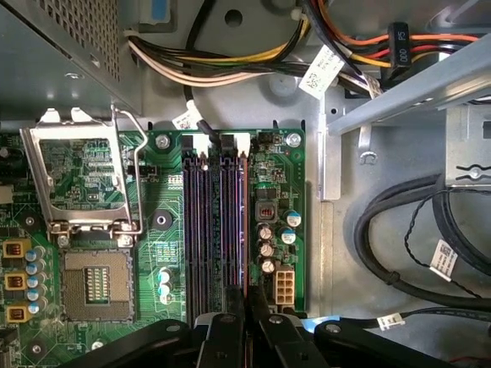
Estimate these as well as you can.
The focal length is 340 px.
Which direction, right or left, would the ram need to go to end up on the other side of the open CPU socket as seen by the camera? Format: JSON
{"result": "left"}
If a bug swapped left and right in a detector, which object would it wrongly call the left one, the open CPU socket or the ram? Format: JSON
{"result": "the ram"}
